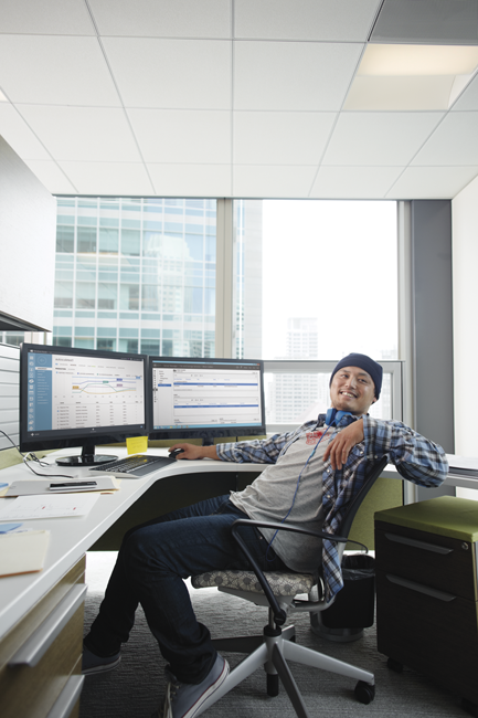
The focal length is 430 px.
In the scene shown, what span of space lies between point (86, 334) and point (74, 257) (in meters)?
0.62

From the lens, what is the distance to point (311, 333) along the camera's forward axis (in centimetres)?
329

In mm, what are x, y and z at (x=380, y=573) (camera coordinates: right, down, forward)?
(489, 743, 1478)

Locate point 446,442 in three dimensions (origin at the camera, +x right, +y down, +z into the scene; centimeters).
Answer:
(151, 61, 310)

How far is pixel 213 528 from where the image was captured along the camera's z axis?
3.97 ft

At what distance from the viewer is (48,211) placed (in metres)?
1.77

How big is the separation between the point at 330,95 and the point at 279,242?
1.29 meters

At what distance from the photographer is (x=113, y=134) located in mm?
2492

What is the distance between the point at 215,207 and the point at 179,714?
3.06m

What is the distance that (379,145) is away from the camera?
2559 mm

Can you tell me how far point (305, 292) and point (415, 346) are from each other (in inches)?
36.2

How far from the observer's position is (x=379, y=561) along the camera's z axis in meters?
1.49

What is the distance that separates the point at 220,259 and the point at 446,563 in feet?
8.41

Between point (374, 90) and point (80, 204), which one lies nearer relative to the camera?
point (374, 90)

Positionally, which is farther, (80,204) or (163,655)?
(80,204)

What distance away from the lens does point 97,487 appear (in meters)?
1.13

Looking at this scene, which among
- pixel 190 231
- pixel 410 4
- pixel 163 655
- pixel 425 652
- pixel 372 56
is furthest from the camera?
pixel 190 231

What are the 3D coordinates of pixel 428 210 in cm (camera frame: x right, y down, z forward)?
(143, -112, 322)

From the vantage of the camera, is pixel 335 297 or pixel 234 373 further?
pixel 335 297

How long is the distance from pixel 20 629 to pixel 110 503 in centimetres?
47

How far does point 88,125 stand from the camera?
2426mm

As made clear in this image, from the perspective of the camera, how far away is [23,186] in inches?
61.3

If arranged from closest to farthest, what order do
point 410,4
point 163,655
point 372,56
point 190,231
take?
point 163,655 → point 410,4 → point 372,56 → point 190,231
